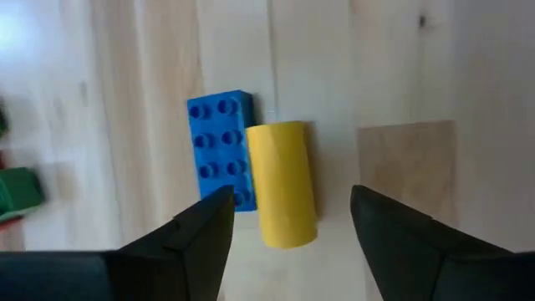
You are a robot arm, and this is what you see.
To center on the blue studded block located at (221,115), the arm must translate left.
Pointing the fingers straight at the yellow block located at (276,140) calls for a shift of 0.7 cm to the left and 1.7 cm up.
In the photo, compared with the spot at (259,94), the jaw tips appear lower.
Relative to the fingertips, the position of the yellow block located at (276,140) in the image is higher.
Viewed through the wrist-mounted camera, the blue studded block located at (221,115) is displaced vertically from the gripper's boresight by 2.6 cm up.
